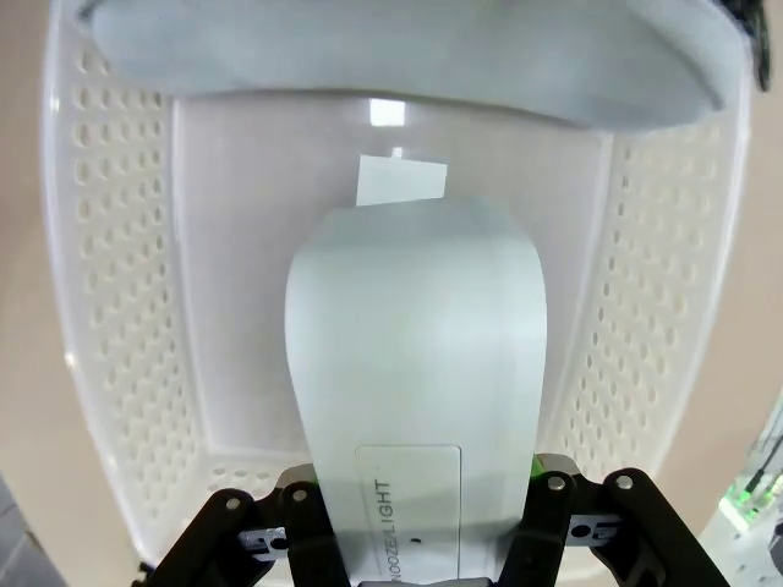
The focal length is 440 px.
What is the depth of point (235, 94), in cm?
15.8
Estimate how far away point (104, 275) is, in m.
0.130
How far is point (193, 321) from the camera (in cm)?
19.4
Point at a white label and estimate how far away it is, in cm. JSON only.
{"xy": [401, 181], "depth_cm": 17.3}
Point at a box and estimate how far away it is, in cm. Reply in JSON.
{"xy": [269, 184], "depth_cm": 17.3}
